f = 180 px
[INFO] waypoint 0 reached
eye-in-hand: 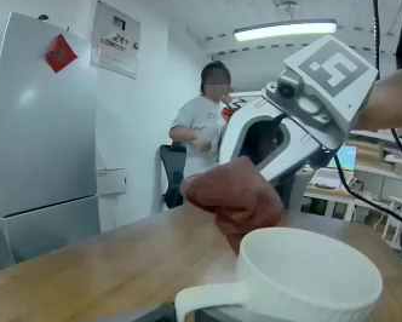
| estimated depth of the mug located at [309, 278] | 121 millimeters |
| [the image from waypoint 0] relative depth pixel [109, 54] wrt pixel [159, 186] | -610 millimeters |
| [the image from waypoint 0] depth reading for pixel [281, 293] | 75 millimeters |
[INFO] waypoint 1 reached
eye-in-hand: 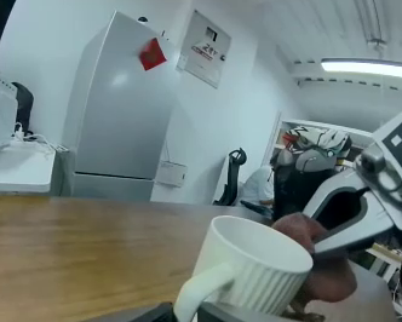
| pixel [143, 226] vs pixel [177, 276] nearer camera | pixel [177, 276] |
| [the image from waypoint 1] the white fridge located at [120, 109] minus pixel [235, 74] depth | -1071 millimeters |
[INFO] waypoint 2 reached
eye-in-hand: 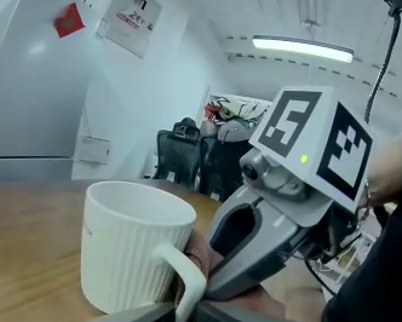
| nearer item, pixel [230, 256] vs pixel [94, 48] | pixel [230, 256] |
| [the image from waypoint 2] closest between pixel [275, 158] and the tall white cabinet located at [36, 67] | pixel [275, 158] |
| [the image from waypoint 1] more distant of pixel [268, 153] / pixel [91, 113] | pixel [268, 153] |
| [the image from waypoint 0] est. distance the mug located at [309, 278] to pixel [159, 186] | 1911 millimeters |
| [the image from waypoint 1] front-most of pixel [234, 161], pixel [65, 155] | pixel [65, 155] |
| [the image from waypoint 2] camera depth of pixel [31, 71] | 610 millimeters |
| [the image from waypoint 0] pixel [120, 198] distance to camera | 1451 millimeters |
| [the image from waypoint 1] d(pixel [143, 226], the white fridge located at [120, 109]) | 789 millimeters |
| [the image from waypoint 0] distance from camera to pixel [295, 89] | 179 millimeters |
